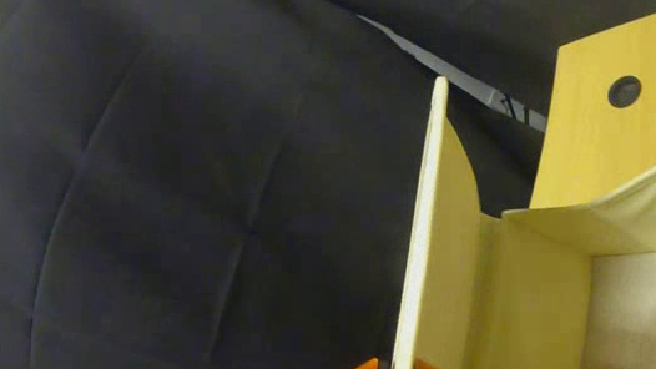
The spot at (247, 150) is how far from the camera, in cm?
Looks like 75.6 centimeters.
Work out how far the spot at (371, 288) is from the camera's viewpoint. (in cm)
That's 81.4 centimeters.
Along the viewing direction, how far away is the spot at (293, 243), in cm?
Depth: 77.4 centimeters.
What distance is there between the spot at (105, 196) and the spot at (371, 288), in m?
It's about 0.560 meters.
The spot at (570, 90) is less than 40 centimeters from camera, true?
Nope.
